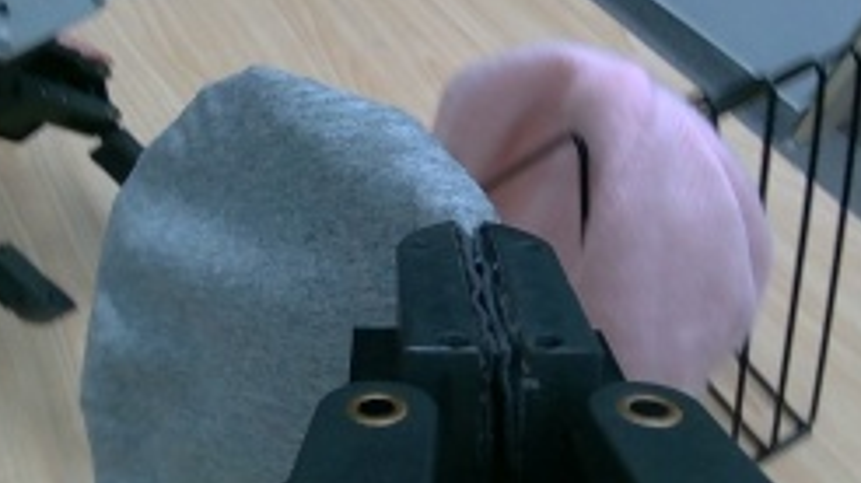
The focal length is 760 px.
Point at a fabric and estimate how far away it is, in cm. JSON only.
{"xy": [666, 257], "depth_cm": 24.6}
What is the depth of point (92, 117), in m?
0.347
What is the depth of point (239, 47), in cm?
54.5
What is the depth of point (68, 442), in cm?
33.9
